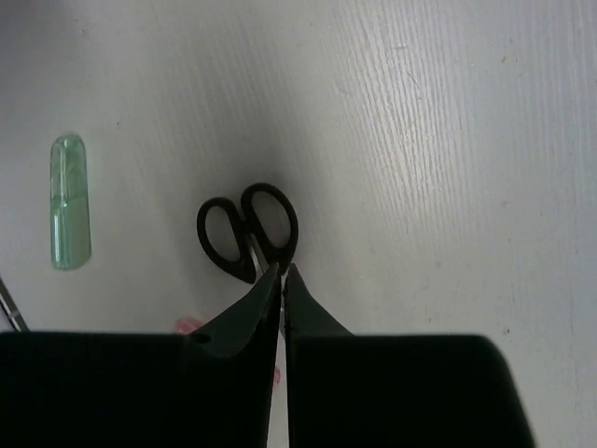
estimated 3D distance, pixel x=500, y=237 to pixel x=468, y=229: 2.1 cm
camera depth of pixel x=258, y=197: 23.0 cm
pixel x=307, y=193 distance from viewpoint: 22.8 cm
distance camera to pixel x=134, y=122: 22.3 cm
distance camera to pixel x=500, y=237: 22.7 cm
measured distance pixel x=258, y=197 to pixel x=134, y=122: 8.8 cm
